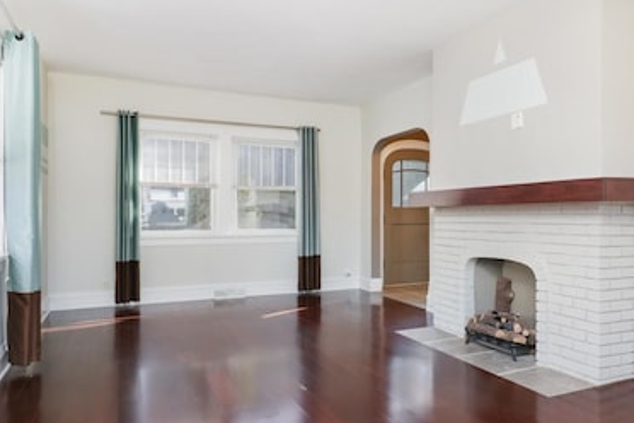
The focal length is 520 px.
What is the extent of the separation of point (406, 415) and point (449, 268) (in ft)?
7.19

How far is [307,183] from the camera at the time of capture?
7.23 m

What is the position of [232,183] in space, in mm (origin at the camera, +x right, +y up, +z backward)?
(-1086, 363, -7189)

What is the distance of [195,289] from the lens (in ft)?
22.9

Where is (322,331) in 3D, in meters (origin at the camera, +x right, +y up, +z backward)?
(0.07, -1.15, -4.91)

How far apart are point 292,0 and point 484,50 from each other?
1598 millimetres

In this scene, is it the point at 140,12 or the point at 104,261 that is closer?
the point at 140,12

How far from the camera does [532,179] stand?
3.68 m

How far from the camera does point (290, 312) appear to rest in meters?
5.86

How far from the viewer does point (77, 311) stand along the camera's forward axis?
620cm

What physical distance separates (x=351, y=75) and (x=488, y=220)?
2574 millimetres

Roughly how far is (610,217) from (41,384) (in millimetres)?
3905

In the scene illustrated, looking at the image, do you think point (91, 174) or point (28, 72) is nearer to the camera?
point (28, 72)

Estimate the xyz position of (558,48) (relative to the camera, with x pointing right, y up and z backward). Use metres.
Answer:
(1.69, 1.14, -3.47)

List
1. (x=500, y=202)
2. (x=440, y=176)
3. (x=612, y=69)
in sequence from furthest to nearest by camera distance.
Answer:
(x=440, y=176) → (x=500, y=202) → (x=612, y=69)

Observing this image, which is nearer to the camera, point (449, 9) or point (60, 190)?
point (449, 9)

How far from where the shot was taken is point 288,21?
4424 mm

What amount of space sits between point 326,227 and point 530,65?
4268mm

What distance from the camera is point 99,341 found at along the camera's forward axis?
4739mm

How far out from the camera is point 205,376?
3688 mm

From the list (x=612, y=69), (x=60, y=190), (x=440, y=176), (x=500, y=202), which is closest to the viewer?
(x=612, y=69)

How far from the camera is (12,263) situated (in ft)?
12.7

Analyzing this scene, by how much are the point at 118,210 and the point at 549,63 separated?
198 inches
